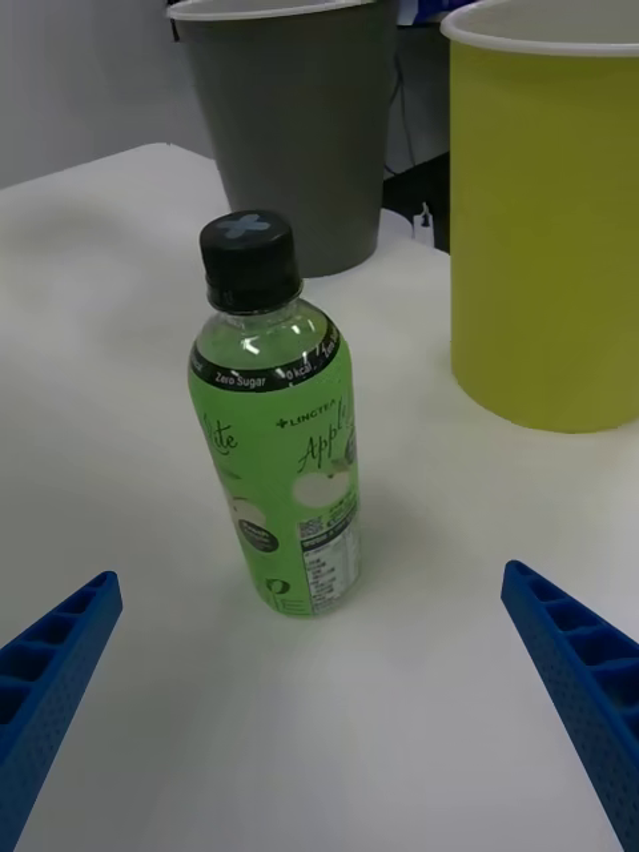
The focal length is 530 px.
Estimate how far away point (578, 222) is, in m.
0.26
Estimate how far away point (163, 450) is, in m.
0.39
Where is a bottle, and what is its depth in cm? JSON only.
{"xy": [278, 439], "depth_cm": 18.7}
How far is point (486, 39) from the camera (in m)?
0.23
